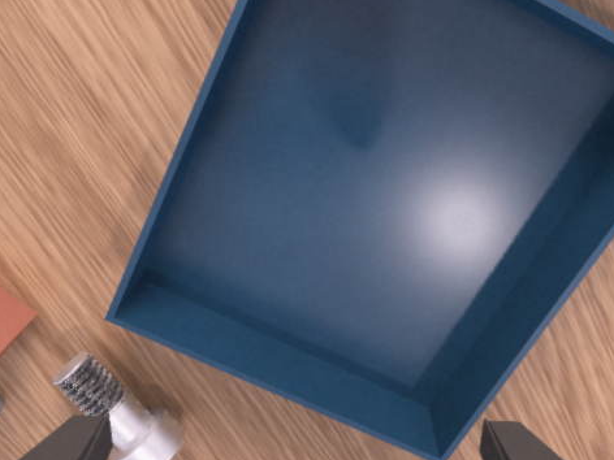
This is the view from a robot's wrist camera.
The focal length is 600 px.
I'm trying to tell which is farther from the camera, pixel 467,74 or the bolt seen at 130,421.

the bolt seen at 130,421

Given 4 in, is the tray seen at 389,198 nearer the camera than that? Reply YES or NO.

NO

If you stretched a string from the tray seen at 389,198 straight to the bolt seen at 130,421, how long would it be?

5.8 in

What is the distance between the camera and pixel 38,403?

11.2 in

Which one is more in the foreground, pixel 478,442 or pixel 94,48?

pixel 94,48

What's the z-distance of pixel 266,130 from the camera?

9.1 in

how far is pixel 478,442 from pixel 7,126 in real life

9.8 in

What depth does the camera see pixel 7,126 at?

9.4 in

